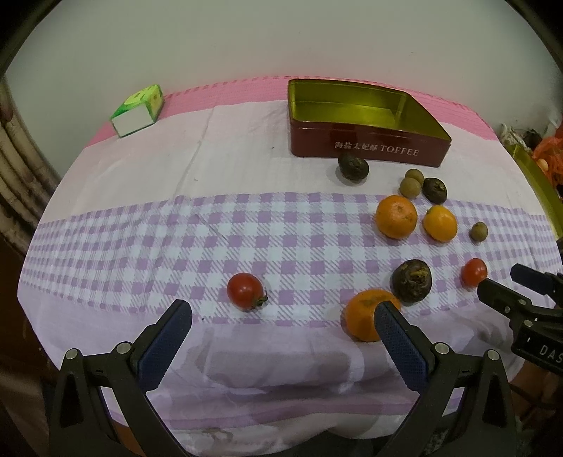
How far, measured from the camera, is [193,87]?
0.44m

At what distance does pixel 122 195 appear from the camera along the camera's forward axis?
0.814ft

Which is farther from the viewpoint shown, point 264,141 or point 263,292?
point 264,141

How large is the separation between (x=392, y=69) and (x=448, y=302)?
55.7cm

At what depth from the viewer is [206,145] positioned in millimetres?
286

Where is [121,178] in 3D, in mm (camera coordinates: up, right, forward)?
(94, -257, 268)

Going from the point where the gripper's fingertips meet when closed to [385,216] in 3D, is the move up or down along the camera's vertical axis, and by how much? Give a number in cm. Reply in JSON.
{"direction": "up", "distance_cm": 5.4}

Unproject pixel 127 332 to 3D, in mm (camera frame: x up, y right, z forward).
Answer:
(-91, -148, 154)

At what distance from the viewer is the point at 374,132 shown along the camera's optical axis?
219mm

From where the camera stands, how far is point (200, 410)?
0.12 m

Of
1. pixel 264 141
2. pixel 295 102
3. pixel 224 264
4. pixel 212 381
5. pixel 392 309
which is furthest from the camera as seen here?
pixel 295 102

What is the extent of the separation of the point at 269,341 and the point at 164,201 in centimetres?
19.8

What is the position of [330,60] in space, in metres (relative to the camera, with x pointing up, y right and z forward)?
(0.431, 0.118, 0.387)

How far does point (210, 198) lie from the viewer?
230 mm

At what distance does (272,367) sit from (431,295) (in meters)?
0.16

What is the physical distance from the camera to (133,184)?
257 mm

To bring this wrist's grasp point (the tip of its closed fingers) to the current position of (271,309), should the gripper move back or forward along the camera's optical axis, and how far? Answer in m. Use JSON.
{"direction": "forward", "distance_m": 0.038}

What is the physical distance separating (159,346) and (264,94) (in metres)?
0.46

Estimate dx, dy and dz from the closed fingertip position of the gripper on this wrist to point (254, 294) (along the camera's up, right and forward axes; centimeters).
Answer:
(-0.7, -2.0, 2.4)

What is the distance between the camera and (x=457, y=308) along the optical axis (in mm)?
153

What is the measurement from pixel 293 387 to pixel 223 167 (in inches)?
9.88

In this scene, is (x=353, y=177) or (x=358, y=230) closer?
(x=358, y=230)

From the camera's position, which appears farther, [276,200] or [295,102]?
[295,102]

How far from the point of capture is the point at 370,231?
0.661 feet

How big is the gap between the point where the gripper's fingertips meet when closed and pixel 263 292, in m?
0.04

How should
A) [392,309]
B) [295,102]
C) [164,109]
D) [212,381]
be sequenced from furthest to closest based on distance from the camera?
[164,109] > [295,102] > [212,381] > [392,309]

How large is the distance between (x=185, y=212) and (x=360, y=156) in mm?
223
